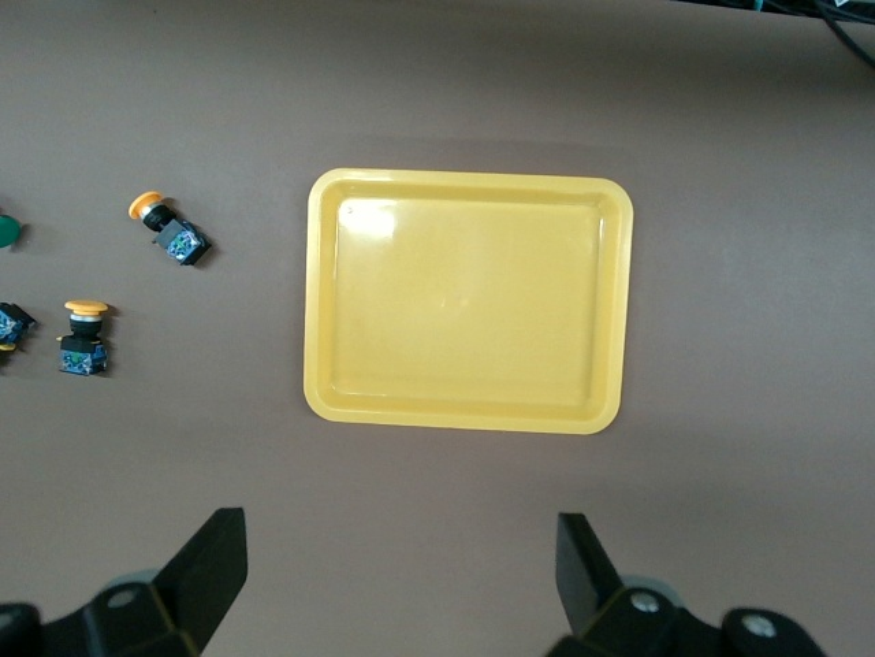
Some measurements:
The TCP, moving up or down in the tool frame to center on the yellow tray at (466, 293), needs to go 5.2 centimetres up.
Projected onto the approach axis, the distance from the fingertips to the yellow tray comes to 42.0 centimetres.
The sideways correction needed to align the end effector with the yellow tray is 4.3 centimetres right.
